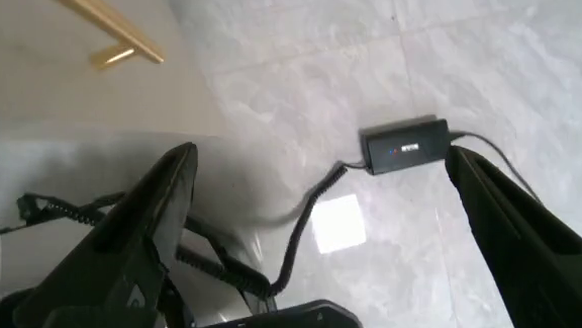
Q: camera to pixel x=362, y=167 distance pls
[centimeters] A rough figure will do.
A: 75 centimeters
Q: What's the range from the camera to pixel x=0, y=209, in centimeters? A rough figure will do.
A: 76 centimeters
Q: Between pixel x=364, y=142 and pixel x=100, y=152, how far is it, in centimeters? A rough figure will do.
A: 59 centimeters
